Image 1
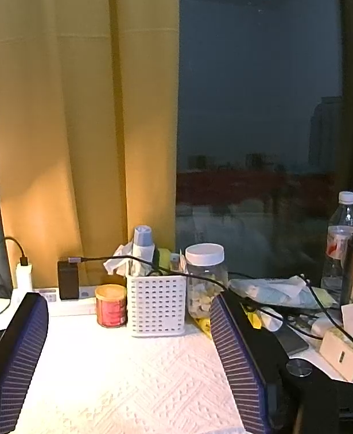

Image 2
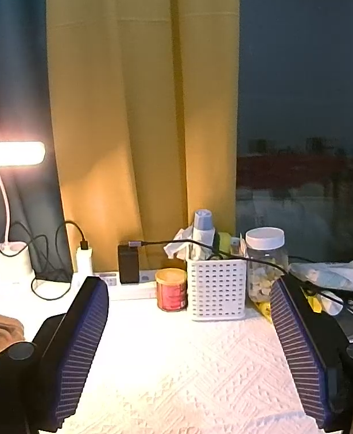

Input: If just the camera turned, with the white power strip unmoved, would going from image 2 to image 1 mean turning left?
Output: no
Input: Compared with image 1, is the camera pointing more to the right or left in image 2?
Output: left
